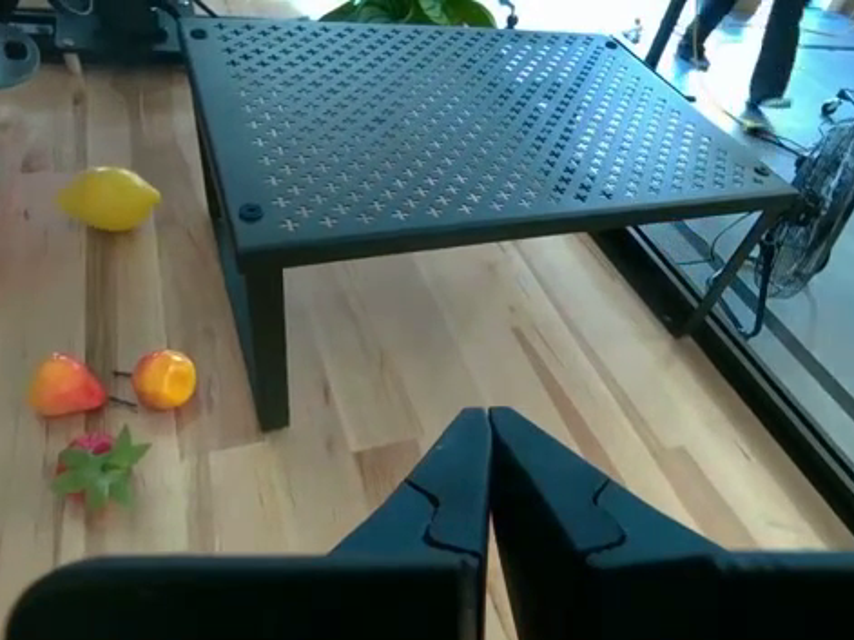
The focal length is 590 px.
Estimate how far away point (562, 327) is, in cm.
43.1
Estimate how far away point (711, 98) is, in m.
2.981
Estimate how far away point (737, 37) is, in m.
3.758
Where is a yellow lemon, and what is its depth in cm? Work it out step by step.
Position in the image: (107, 198)
Edges: (90, 225), (126, 171)
Size in the image = sqrt((126 - 90)^2 + (225 - 171)^2) = 65 px
Physical size: about 4.4 cm
Distance = focal length * physical size / size in the image = 590 * 4.4 / 65 = 39.9 cm
